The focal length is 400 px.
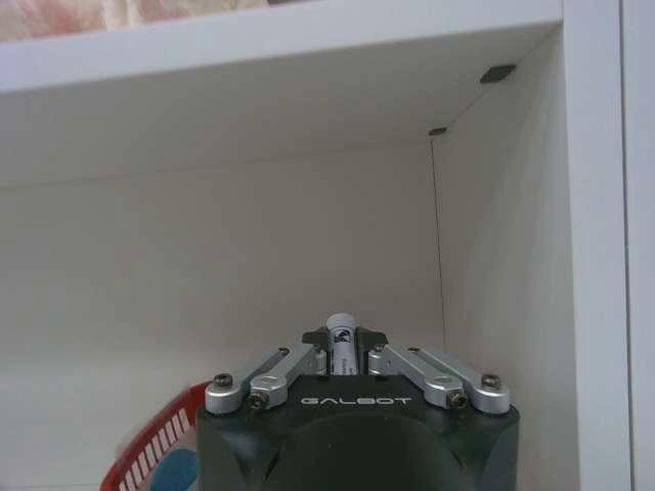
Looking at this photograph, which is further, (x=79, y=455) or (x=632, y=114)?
(x=79, y=455)

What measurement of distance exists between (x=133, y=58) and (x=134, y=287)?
0.308m

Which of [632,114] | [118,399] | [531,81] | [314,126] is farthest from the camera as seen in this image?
[118,399]

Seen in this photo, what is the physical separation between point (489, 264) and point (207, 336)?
28.6 centimetres

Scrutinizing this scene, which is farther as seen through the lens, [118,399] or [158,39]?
[118,399]

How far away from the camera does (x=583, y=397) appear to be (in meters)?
0.146

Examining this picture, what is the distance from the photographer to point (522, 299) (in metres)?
0.190

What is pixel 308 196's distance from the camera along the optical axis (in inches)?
15.08

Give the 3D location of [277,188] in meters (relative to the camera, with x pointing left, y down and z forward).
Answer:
(0.043, -0.058, 0.385)

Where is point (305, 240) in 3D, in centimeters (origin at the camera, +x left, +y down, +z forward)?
(1.6, -0.7, 38.7)

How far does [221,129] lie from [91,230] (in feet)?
0.798

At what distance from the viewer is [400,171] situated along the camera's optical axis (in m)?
0.374

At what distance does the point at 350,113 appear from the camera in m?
0.235

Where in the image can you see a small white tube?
(340,346)

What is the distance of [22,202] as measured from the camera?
40.8cm

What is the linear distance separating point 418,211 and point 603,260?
0.238 m

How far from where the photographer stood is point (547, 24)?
0.136 metres

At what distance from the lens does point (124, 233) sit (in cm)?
40.2
